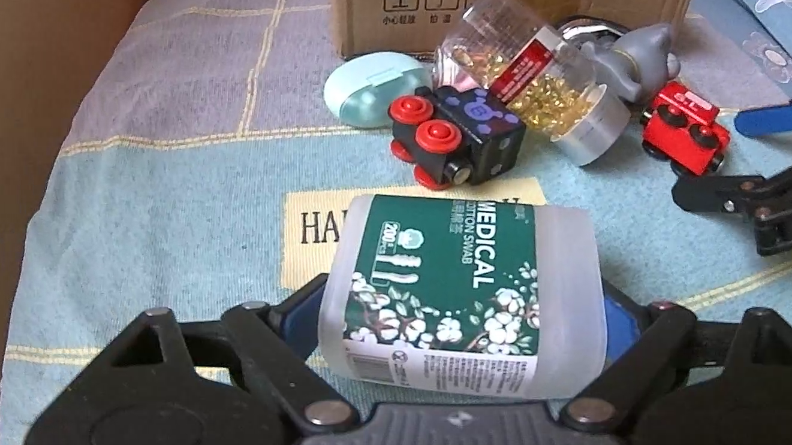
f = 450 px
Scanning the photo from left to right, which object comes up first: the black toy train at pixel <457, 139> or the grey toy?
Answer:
the black toy train
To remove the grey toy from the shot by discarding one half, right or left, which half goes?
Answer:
right
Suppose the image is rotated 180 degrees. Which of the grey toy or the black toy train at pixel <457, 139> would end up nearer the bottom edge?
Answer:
the grey toy
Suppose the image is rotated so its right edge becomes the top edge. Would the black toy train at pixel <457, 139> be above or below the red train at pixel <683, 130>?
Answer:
below
